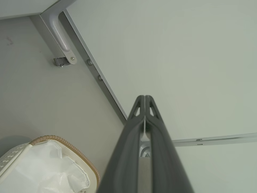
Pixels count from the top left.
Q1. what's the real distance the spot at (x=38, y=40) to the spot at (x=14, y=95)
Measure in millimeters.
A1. Looks like 235 mm.

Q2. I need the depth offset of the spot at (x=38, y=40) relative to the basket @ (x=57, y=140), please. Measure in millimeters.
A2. 146 mm farther.

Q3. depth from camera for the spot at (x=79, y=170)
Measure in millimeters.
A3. Estimated at 466 mm.

